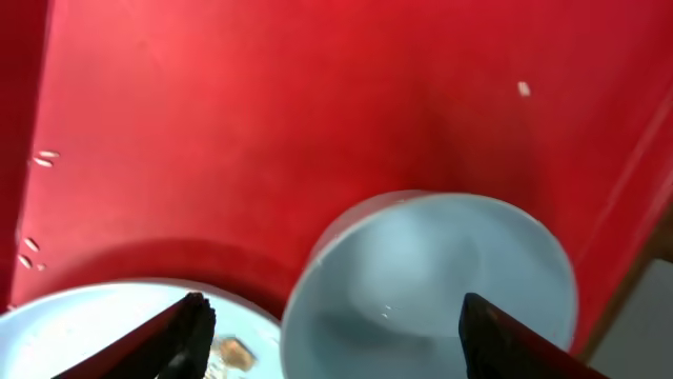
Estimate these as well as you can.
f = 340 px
(1) Not the pixel distance, the real one: how far is the spot at pixel <508, 110> from the spot at pixel <497, 137>? Roughly is fine.
Solution: 13 mm
(2) Nearer to camera: the spot at pixel <406, 23>, or the spot at pixel <216, 345>?
[1] the spot at pixel <406, 23> [2] the spot at pixel <216, 345>
Solution: 1
(3) Between the spot at pixel <508, 110> and the spot at pixel <133, 86>, what's closest to the camera?
[1] the spot at pixel <508, 110> [2] the spot at pixel <133, 86>
Solution: 2
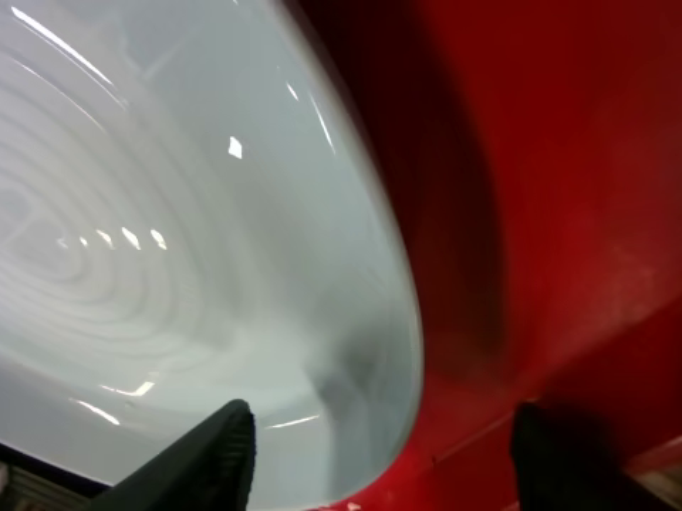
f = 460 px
(4) Not the pixel distance, the real one: how far is the spot at pixel <299, 487> from the spot at pixel <517, 312>?
[1] 84 mm [2] 52 mm
Solution: 1
(5) Between the spot at pixel <299, 487> and the spot at pixel <13, 119>, what's closest to the camera?
[1] the spot at pixel <13, 119> [2] the spot at pixel <299, 487>
Solution: 1
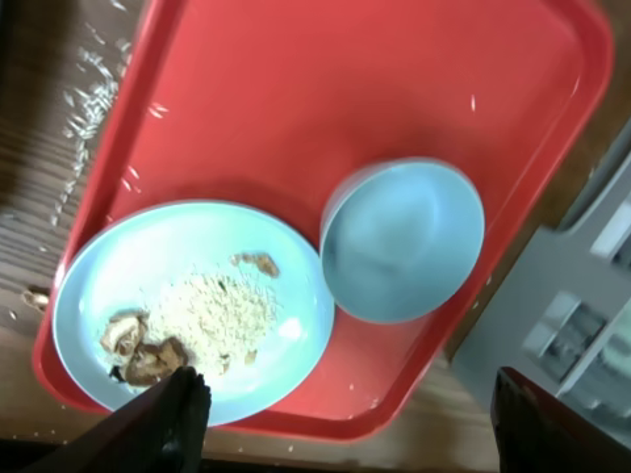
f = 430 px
(6) Not the pixel distance, the real one: how far is the spot at pixel <289, 146> from the spot at pixel <25, 114>?
[1] 150 mm [2] 71 mm
Solution: 1
(7) Between the spot at pixel <33, 55> and the spot at pixel <225, 237>, what's closest to the camera?
[1] the spot at pixel <33, 55> [2] the spot at pixel <225, 237>
Solution: 1
